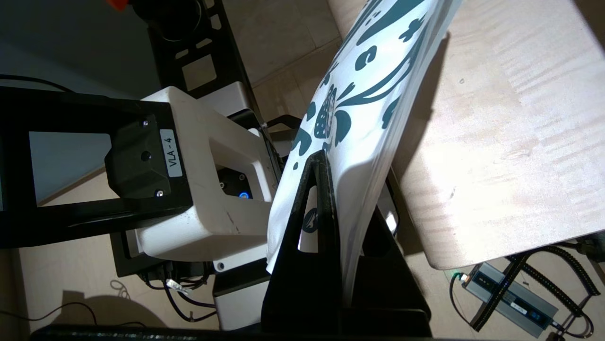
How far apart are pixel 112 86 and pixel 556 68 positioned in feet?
3.858

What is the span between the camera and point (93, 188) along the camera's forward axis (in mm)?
1562

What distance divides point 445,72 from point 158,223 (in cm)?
30.7

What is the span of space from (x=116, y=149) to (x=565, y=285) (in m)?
1.139

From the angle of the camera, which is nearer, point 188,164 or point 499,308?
point 188,164

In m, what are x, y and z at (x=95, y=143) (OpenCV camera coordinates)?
(-0.871, -0.119, 1.307)

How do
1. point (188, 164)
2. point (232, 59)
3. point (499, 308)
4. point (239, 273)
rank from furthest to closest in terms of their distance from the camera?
point (499, 308)
point (232, 59)
point (239, 273)
point (188, 164)

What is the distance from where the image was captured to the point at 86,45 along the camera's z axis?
34.36 inches

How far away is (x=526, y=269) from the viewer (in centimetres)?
87.6

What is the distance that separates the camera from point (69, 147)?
4.177ft

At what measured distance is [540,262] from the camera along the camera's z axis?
0.873 meters

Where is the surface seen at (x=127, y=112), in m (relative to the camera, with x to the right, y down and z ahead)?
(-0.128, -0.044, 0.228)

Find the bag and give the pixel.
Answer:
[373, 85]

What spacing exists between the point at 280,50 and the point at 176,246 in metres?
1.181

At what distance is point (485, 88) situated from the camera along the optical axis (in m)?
0.298

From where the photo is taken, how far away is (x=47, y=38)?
2.619 feet

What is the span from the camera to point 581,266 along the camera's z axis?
83.5 centimetres

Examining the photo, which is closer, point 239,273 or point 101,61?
point 239,273
